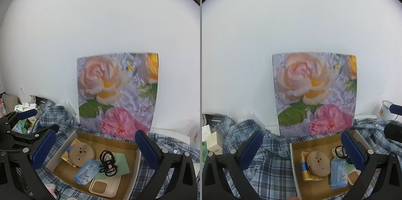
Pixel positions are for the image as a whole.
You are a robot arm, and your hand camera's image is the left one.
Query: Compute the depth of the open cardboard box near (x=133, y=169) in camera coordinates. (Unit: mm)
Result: Around 209 mm.
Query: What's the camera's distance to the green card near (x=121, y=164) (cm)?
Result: Around 21.4 cm.
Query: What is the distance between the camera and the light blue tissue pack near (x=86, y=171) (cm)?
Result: Around 19.2 cm.
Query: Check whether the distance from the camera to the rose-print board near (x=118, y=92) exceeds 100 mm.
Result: Yes.
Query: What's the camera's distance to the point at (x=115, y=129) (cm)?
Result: Around 33.6 cm.
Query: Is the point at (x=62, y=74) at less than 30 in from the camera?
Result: Yes.
